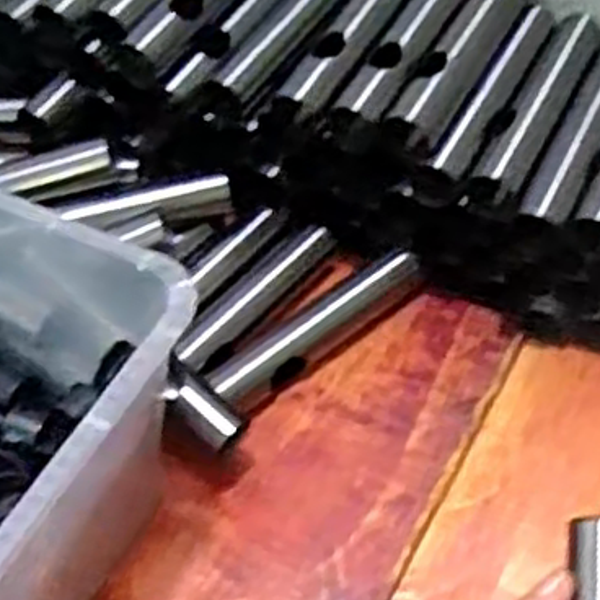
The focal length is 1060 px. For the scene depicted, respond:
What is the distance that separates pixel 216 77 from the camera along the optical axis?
556 mm

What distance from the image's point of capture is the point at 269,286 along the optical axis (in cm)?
56.5

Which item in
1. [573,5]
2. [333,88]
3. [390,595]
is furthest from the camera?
[573,5]

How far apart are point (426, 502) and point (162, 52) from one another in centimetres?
26.2

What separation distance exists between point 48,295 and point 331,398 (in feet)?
0.495

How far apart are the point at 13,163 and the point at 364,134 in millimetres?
181

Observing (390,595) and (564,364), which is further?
(564,364)

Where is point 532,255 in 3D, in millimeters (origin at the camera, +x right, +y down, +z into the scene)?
(114, -22, 515)

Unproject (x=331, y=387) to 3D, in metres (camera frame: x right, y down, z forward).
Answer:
(0.016, 0.045, 0.543)

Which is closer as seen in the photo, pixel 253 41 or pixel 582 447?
pixel 582 447

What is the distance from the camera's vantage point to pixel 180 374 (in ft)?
1.613

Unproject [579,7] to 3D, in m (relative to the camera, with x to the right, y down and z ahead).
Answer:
(0.152, -0.159, 0.577)

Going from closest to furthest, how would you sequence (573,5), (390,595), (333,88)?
(390,595) → (333,88) → (573,5)

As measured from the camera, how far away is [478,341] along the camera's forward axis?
0.556 meters

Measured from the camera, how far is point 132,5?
1.839ft

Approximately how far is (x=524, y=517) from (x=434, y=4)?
26.4cm

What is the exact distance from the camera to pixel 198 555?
1.590 feet

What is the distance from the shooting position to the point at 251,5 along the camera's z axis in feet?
1.926

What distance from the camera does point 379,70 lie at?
20.51 inches

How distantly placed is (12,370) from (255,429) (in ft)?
0.396

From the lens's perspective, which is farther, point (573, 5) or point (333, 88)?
point (573, 5)

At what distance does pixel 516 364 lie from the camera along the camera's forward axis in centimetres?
54.6

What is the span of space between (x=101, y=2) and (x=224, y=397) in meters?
0.217
